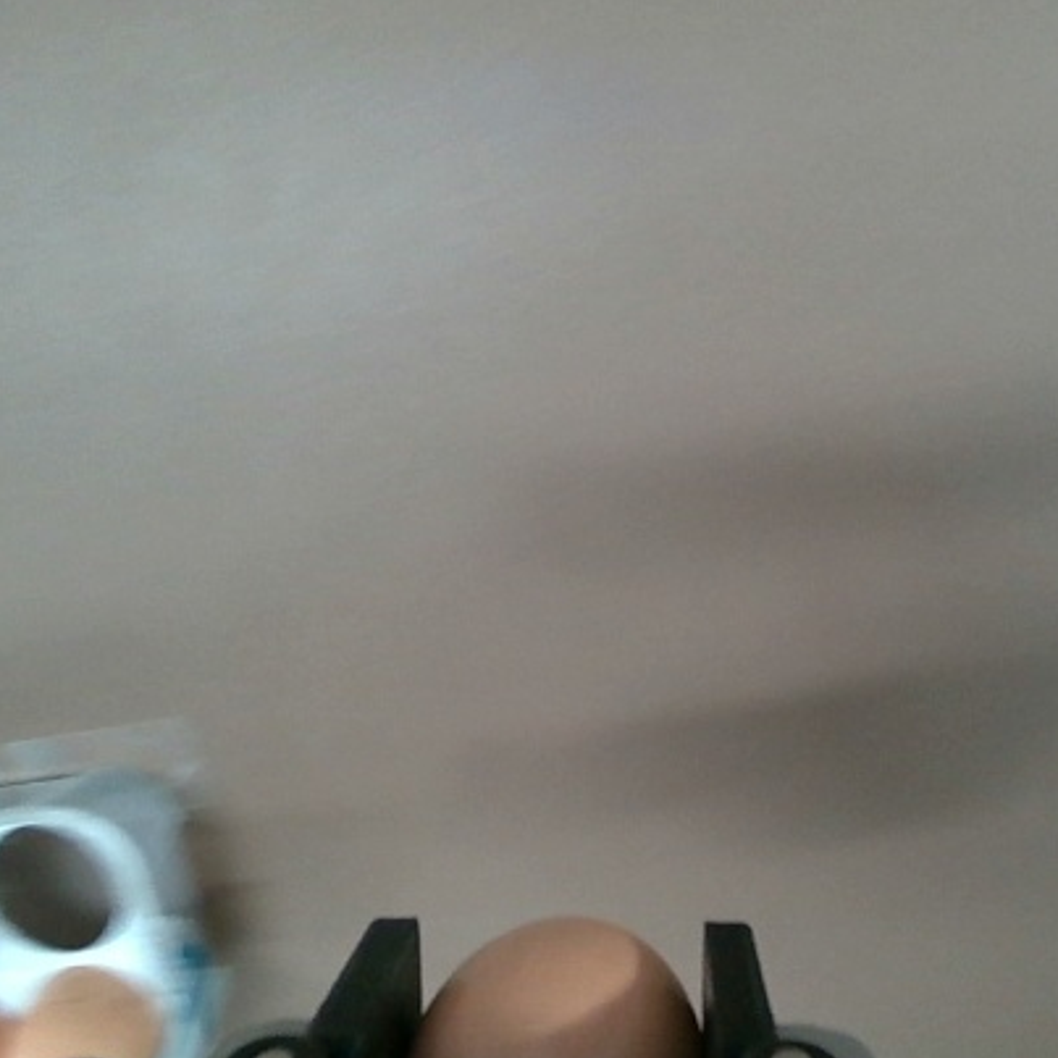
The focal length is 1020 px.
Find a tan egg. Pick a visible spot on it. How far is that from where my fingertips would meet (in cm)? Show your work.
Where the fingertips would meet: pixel (564, 977), depth: about 16.4 cm
Tan egg: pixel (90, 1017), depth: about 28.2 cm
Forward = object depth - fingertip depth = 28.2 - 16.4 = 11.8 cm
Right of the fingertips: about -14.0 cm
Down from the fingertips: about 5.5 cm
Straight-line distance = sqrt(forward^2 + right^2 + down^2) = sqrt(11.8^2 + (-14.0)^2 + 5.5^2) = 19.1 cm
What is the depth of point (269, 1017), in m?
0.33
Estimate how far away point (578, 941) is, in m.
0.15
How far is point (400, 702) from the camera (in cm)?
30.1
